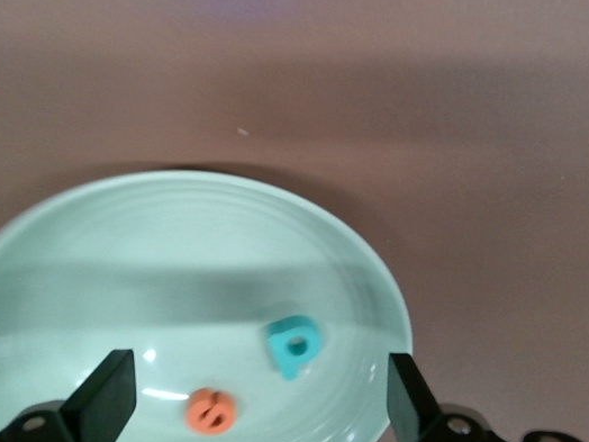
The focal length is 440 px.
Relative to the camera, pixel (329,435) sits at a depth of 23.3 cm.
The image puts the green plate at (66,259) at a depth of 18.4 cm.
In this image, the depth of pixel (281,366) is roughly 21.6 cm.
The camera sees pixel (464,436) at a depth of 10.2 cm.
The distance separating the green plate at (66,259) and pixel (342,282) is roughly 12.0 cm.
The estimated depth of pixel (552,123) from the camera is 18.3 cm.
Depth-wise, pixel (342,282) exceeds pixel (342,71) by 3.3 cm.
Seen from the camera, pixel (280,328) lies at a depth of 21.0 cm.
